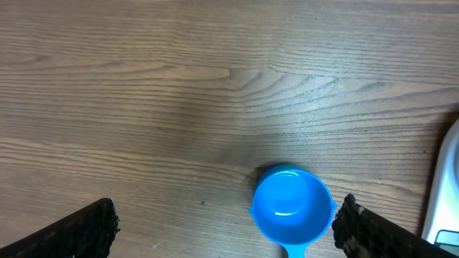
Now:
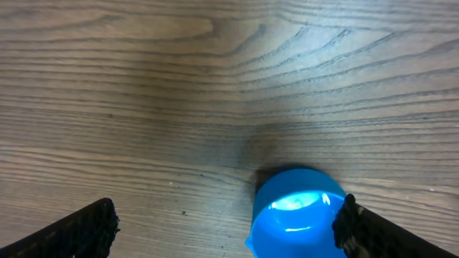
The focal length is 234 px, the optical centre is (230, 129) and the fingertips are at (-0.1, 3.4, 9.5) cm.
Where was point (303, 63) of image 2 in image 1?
[285, 95]
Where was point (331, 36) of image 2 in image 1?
[301, 80]
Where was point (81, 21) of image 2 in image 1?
[149, 68]
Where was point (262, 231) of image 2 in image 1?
[261, 211]
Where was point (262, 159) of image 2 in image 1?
[260, 159]
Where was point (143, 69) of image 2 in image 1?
[185, 97]
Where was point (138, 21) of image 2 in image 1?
[185, 69]
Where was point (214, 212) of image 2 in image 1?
[226, 202]
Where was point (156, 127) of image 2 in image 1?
[189, 136]
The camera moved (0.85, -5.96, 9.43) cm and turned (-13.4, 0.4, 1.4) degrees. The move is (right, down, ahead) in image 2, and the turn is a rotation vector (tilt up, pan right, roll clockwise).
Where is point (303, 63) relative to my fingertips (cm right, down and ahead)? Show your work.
In image 1: (285, 95)
Lens distortion: small
Corrected for the turn = (285, 95) rotated by (13.4, -0.4, -1.4) degrees = (285, 35)
Shift in y = 35 - 63 = -28 px
Pixels from centre = 35 - 129 = -94 px
Depth = (focal length * move down - pixels from centre * move ahead) / shift = (234 * (-5.96) - (-94) * 9.43) / (-28) = (-1394.64 - (-886.42)) / (-28) = -508.22 / (-28) = 18.2 cm
Right of the camera = (x - centre x) * depth / focal length = (303 - 230) * 18.2 / 234 = 5.7 cm
Down from the camera = (y - centre y) * depth / focal length = (63 - 129) * 18.2 / 234 = -5.1 cm
From the fingertips = (right, down, depth) - fingertips = (5.7, -5.1, 18.2) - (-0.1, 3.4, 9.5) = (5.8, -8.5, 8.7) cm
Between the fingers? no
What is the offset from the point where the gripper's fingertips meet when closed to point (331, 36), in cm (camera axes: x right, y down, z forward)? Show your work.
In image 1: (301, 80)
Lens distortion: small
Corrected for the turn = (301, 80) rotated by (13.4, -0.4, -1.4) degrees = (303, 17)
Shift in x = 303 - 331 = -28 px
Pixels from centre = 303 - 230 = 73 px
Depth = (focal length * move right - pixels from centre * move ahead) / shift = (234 * 0.85 - 73 * 9.43) / (-28) = (198.9 - 688.39) / (-28) = -489.49 / (-28) = 17.5 cm
Right of the camera ~ 7.7 cm
Down from the camera ~ -7.0 cm
From the fingertips = (right, down, depth) - fingertips = (7.7, -7.0, 17.5) - (-0.1, 3.4, 9.5) = (7.8, -10.4, 8.0) cm
Between the fingers? no
